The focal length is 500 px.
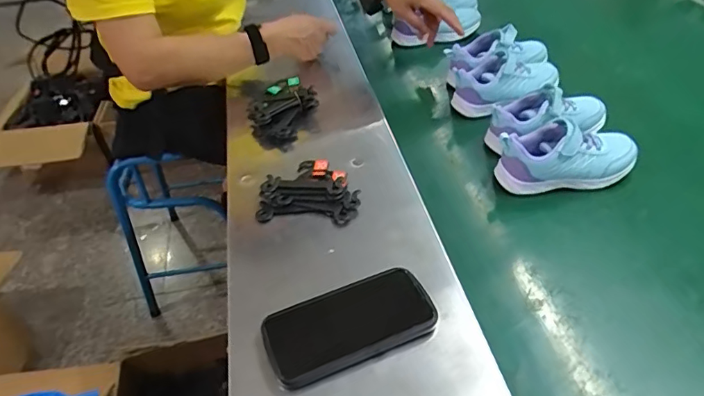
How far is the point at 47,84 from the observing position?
1912 millimetres

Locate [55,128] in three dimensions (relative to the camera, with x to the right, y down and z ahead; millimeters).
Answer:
(-1002, -236, 1702)

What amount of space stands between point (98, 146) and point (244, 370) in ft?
4.998

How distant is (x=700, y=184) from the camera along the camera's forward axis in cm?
61.5

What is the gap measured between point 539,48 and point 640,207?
35.1 cm

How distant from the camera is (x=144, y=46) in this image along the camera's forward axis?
2.521ft

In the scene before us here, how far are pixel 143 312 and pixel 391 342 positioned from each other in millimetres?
1086

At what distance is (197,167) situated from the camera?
5.842 feet

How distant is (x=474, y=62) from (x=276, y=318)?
1.727ft

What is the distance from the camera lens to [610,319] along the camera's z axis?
511mm

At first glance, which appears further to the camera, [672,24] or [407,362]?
[672,24]

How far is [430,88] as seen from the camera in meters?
0.906

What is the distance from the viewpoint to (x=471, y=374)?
449 millimetres

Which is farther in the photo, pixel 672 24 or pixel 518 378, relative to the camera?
pixel 672 24

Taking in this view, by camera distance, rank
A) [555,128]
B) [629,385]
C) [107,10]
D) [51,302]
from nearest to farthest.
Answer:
[629,385] → [555,128] → [107,10] → [51,302]

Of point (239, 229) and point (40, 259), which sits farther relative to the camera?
point (40, 259)

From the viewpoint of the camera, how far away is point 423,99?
0.924 m

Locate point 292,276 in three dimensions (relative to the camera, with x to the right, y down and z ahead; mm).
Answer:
(-63, 84, 535)

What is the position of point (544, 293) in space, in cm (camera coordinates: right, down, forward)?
(20.6, 10.2, 53.8)

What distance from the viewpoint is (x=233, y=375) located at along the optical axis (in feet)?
1.506

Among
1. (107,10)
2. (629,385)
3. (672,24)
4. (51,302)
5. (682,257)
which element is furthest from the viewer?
(51,302)

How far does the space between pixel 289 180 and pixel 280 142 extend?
0.336 ft

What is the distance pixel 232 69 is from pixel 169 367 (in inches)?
25.02
